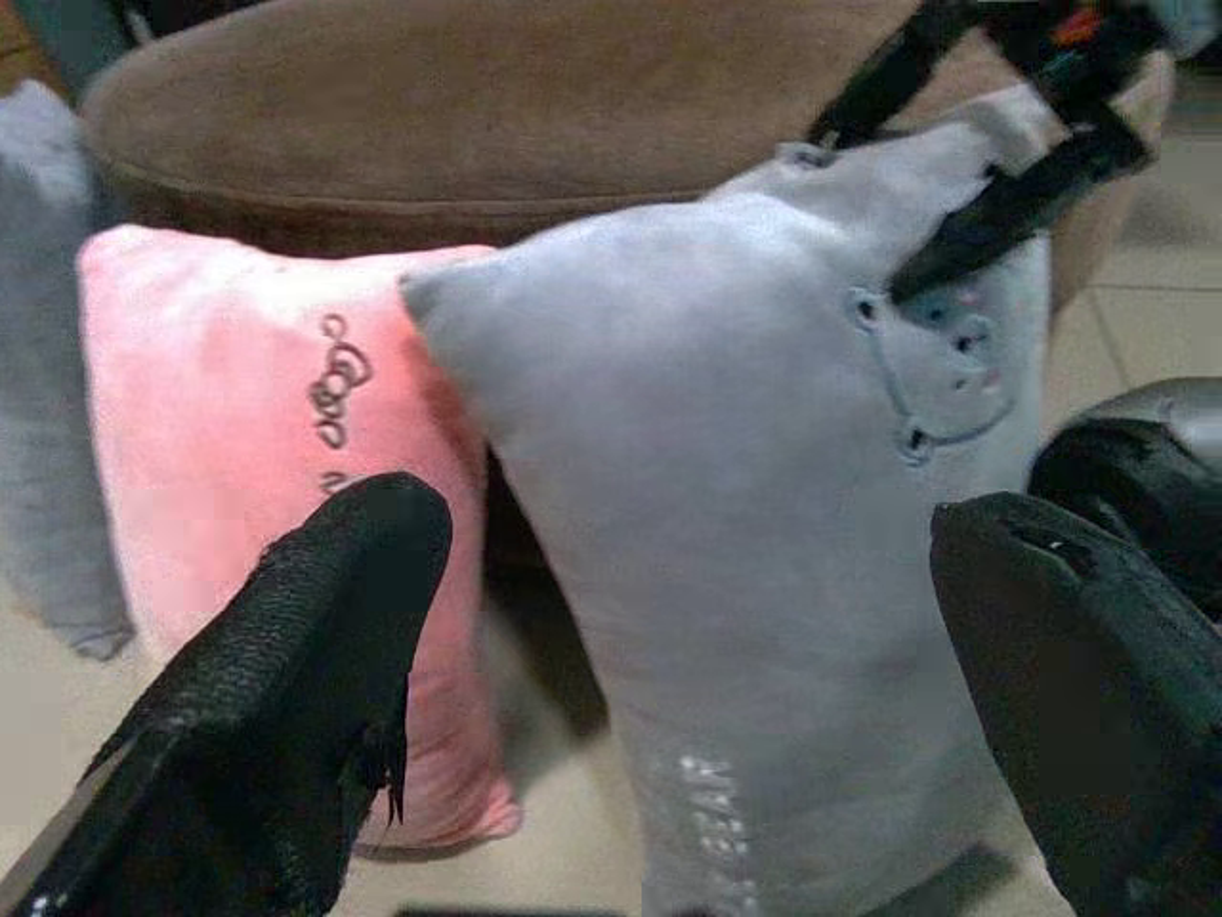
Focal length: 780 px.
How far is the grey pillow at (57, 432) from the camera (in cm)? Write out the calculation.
Physical span ≈ 44.0 cm
Opposite edges: (40, 86), (68, 643)
Span in pixels = sqrt((68 - 40)^2 + (643 - 86)^2) = 558 px
Distance = focal length * physical span / span in pixels = 780 * 44.0 / 558 = 61.5 cm
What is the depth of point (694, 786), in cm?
36.9
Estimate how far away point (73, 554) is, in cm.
59.4
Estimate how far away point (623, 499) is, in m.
0.298
